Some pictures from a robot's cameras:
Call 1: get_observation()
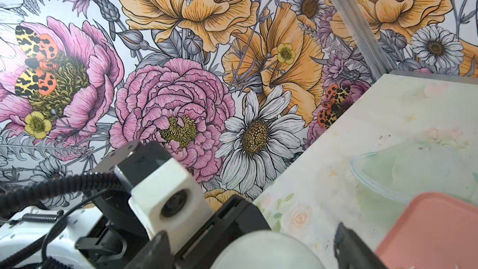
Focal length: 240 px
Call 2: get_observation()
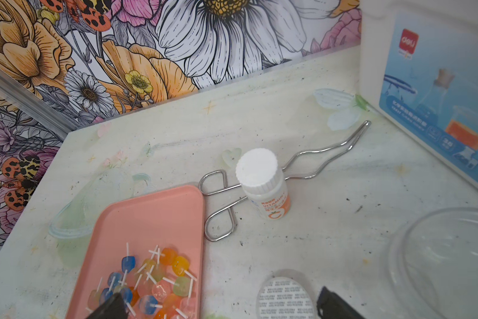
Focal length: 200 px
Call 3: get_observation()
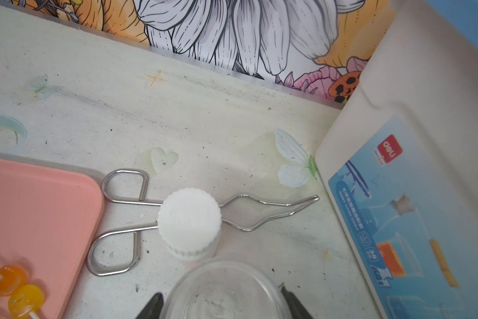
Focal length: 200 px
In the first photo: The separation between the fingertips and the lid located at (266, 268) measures 12 millimetres.
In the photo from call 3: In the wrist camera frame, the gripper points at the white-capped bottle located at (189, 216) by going up.
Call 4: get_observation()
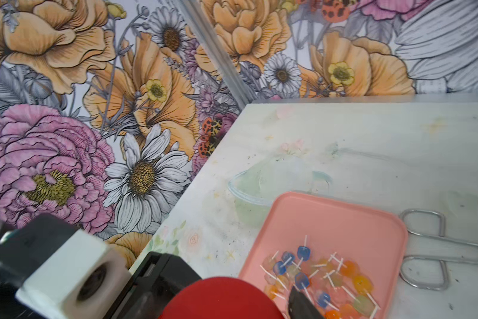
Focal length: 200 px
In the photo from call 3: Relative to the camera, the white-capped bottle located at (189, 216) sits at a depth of 130 millimetres.
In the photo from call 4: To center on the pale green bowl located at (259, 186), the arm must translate right.
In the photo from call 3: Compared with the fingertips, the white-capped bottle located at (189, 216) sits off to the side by 23 millimetres left.
